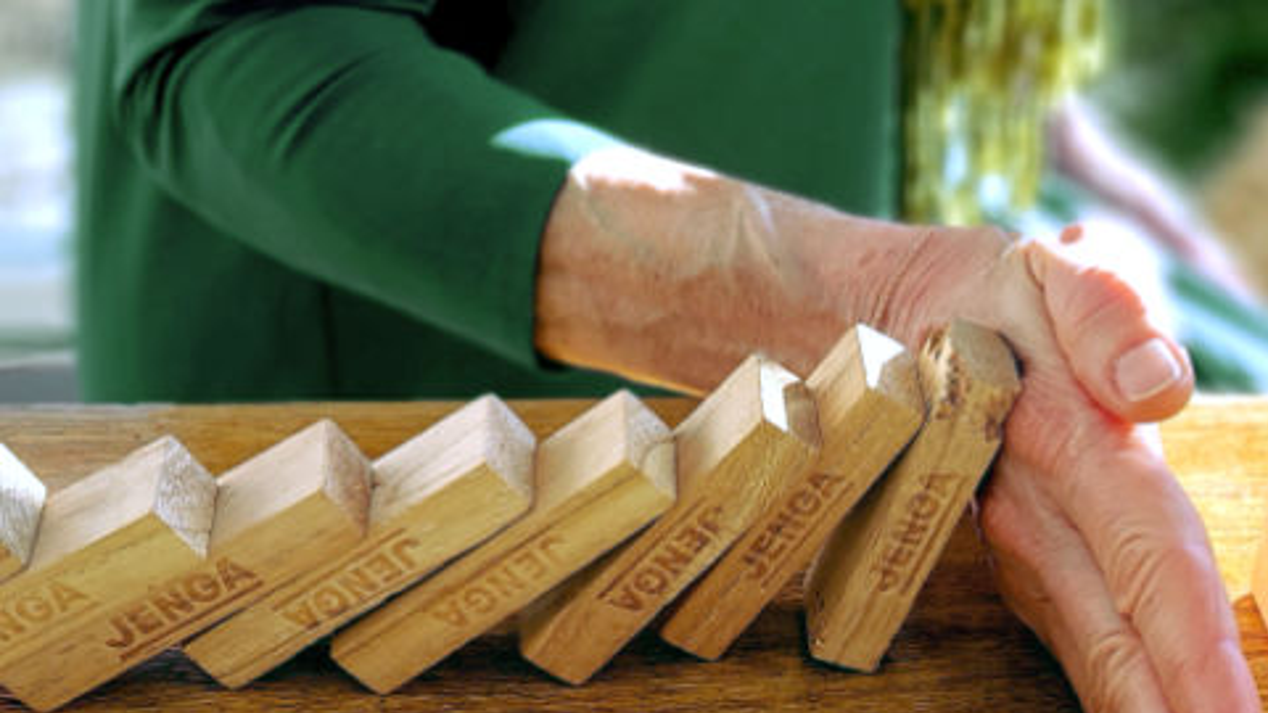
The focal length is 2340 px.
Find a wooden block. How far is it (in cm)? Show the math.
Location: (394, 542)
Edge pixels: (215, 677), (527, 429)
Apparent size = sqrt((527 - 215)**2 + (677 - 429)**2) = 399 px
Actual size ~ 7.3 cm
Depth = focal length * actual size / apparent size = 2340 * 7.3 / 399 = 42.8 cm
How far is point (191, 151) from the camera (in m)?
0.550
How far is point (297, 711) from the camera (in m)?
0.440
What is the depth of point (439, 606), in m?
0.437
